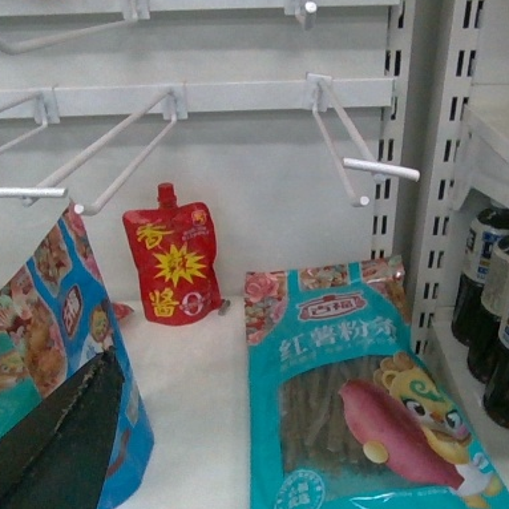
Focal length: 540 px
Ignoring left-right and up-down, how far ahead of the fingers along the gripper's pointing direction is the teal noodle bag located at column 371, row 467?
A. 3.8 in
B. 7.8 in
B. 7.8 in
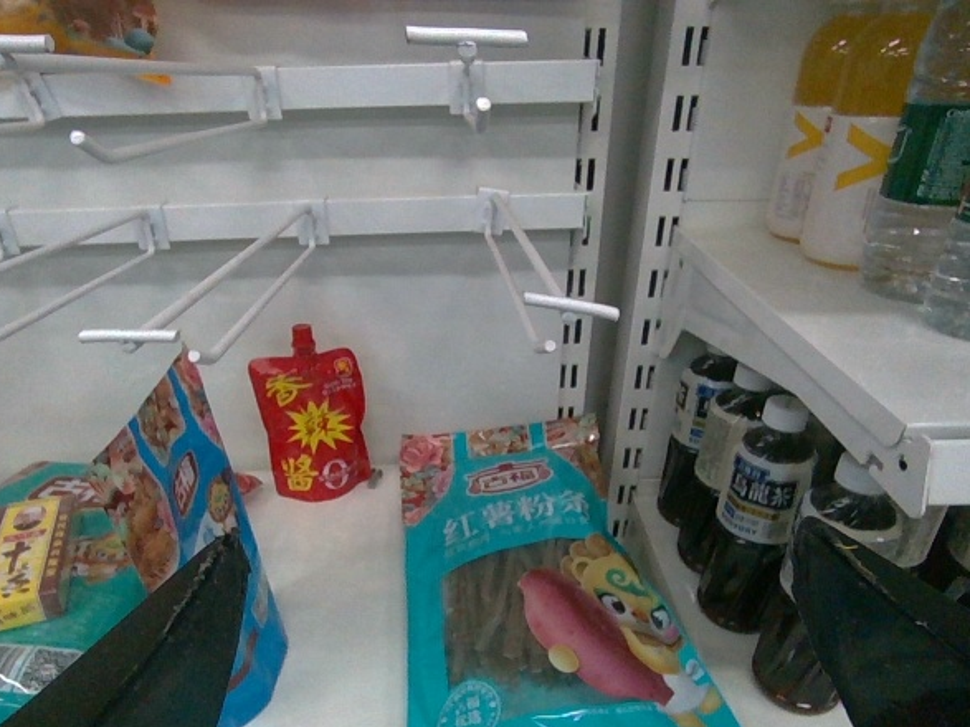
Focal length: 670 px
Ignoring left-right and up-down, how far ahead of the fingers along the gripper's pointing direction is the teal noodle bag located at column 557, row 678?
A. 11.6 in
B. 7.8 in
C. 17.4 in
B. 7.8 in
